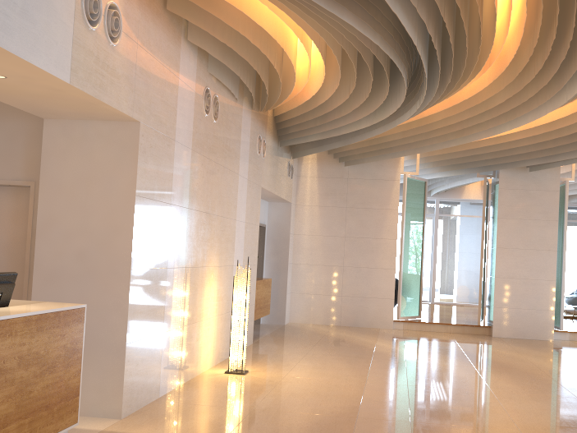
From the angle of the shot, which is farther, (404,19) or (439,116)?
(439,116)

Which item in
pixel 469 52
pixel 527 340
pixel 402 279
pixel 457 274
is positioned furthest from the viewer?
pixel 457 274

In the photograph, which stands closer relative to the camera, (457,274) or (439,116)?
(439,116)

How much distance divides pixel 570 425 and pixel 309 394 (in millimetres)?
2677

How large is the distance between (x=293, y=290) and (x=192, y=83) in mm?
8749

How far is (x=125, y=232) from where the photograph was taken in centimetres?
644

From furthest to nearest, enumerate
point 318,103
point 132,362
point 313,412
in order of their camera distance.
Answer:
point 318,103 > point 313,412 > point 132,362

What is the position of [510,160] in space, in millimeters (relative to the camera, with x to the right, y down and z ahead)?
(4455, -1118, 14460)

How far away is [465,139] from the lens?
12.0 metres

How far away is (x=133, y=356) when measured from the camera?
656cm

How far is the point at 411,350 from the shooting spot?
12182 mm

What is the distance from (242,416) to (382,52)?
4.02m

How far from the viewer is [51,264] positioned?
257 inches

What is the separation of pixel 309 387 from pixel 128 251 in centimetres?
300

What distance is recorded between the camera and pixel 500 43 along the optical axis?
27.9 feet

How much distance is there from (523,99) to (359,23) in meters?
3.96

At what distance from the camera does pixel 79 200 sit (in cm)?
651

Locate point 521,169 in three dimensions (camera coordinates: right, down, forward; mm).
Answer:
(4919, -987, 15226)

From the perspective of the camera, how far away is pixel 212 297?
9.25m

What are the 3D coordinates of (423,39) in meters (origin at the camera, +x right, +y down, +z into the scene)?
(1.34, -1.75, 7.20)

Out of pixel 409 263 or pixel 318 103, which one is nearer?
pixel 318 103

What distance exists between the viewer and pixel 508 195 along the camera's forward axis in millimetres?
15240

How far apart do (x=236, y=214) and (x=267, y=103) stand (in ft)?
7.94
